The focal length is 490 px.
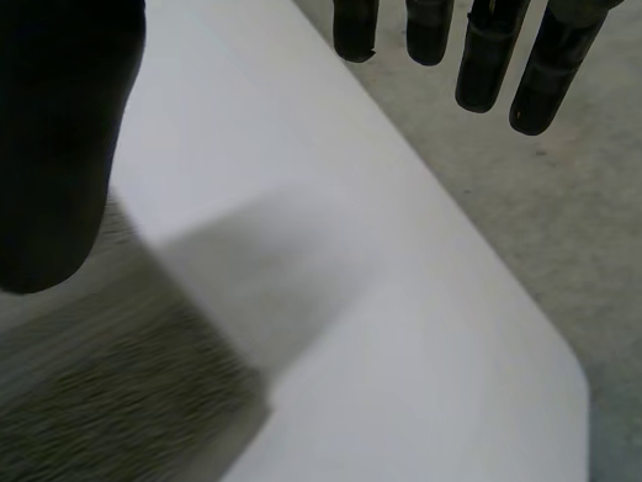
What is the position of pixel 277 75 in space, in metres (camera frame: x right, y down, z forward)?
(-0.041, -0.158, 0.461)

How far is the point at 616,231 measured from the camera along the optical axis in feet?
1.665

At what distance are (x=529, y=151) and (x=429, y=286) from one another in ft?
0.733

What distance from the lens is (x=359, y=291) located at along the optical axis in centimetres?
34.3

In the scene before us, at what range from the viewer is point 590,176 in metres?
0.502

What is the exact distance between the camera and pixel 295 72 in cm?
49.0

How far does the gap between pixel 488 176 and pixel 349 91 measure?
0.188 meters

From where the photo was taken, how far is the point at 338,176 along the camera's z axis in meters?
0.424

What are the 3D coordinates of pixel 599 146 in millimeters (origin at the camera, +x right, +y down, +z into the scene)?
(288, -98, 489)

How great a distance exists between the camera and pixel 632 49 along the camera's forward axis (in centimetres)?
44.8

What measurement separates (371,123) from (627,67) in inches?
10.17

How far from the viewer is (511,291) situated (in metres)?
0.543

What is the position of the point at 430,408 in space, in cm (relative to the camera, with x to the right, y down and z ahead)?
(7.2, 10.9, 31.7)

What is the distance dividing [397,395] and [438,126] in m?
0.358

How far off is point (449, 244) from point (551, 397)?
0.174m

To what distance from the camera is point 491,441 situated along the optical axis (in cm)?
34.4

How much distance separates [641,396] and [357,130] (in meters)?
0.447

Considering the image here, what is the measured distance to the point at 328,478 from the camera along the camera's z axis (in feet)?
0.763
